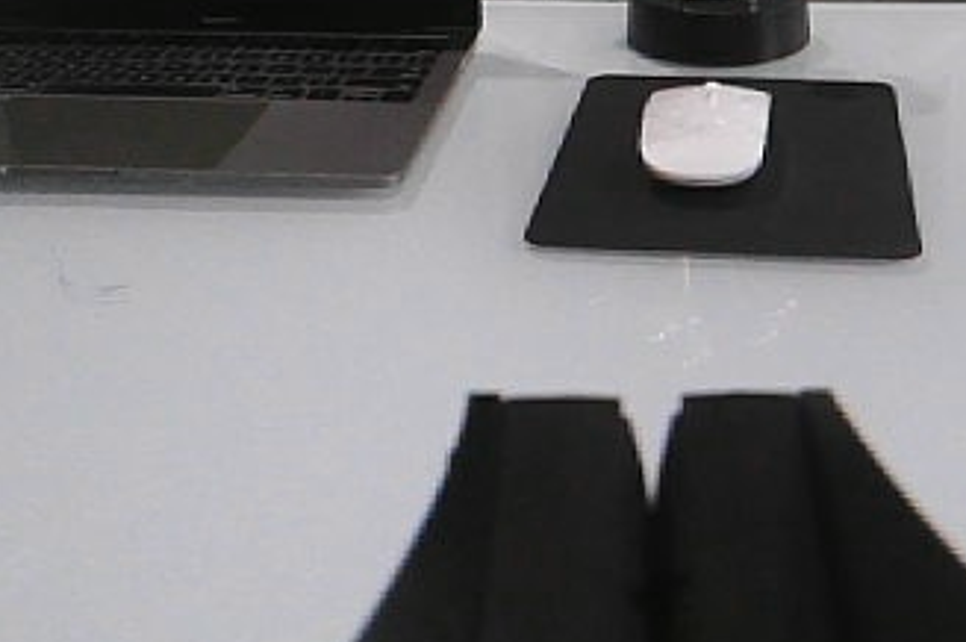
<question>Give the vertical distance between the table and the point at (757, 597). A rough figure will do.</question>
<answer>21 cm.</answer>
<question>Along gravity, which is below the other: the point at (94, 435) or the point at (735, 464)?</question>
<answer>The point at (94, 435).</answer>
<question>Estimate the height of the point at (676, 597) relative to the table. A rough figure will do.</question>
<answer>21 cm.</answer>
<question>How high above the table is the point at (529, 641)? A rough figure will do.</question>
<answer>21 cm.</answer>
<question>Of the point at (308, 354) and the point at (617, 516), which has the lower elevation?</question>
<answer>The point at (308, 354).</answer>
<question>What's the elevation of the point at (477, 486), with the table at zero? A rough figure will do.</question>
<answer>21 cm.</answer>
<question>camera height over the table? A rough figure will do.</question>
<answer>27 cm.</answer>
